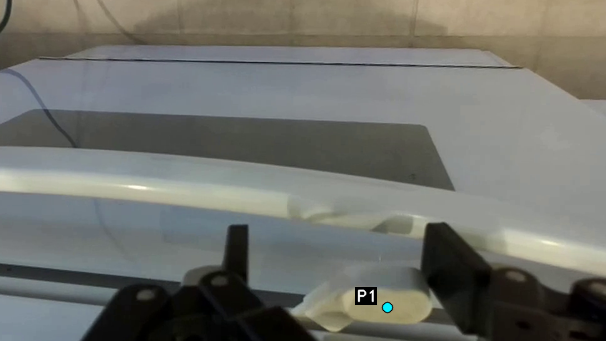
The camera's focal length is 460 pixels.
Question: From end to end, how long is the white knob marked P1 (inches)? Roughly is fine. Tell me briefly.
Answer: Lengthwise, the white knob marked P1 comes in at around 2 inches.

